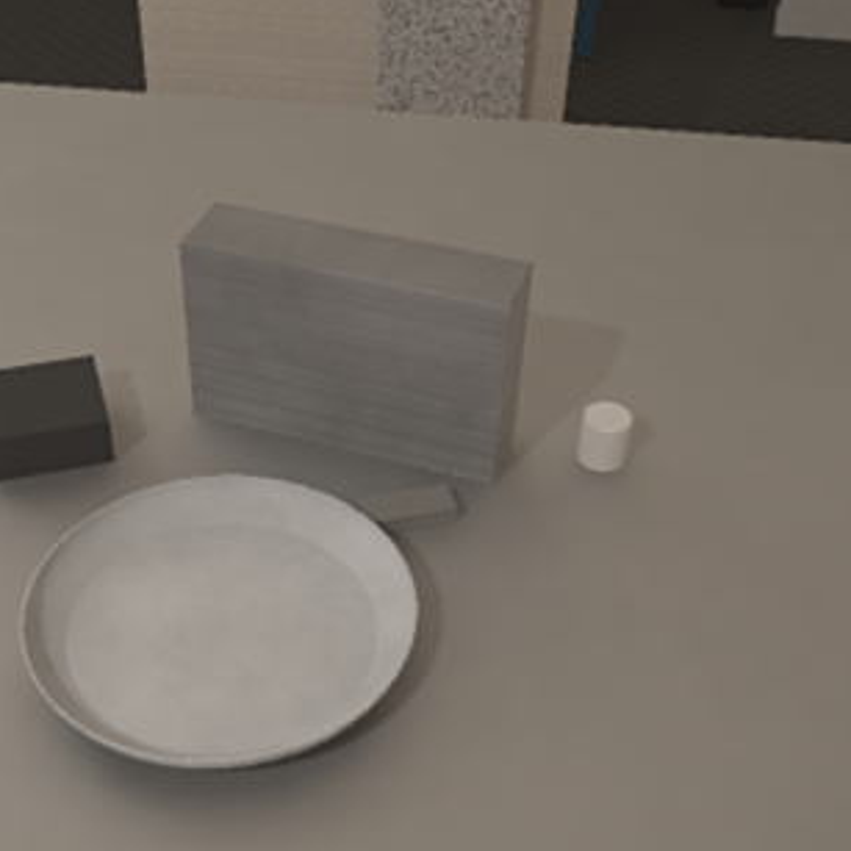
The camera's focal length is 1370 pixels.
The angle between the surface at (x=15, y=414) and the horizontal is 0 degrees.
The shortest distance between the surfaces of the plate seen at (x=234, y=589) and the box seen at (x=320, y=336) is 6 centimeters.
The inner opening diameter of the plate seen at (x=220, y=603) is 18 centimeters.
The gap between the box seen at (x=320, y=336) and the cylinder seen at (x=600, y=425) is 4 centimeters.
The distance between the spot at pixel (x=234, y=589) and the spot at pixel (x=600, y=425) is 21 centimeters.
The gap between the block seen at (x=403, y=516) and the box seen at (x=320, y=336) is 2 centimeters.
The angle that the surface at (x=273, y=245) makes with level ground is 1 degree.
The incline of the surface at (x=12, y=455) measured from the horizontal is 90 degrees.
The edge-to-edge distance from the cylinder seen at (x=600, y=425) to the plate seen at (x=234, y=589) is 13 centimeters.
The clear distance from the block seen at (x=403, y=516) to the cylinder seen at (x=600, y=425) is 8 centimeters.
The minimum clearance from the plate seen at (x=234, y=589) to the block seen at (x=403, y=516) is 1 centimeter.
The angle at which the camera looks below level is 38 degrees.
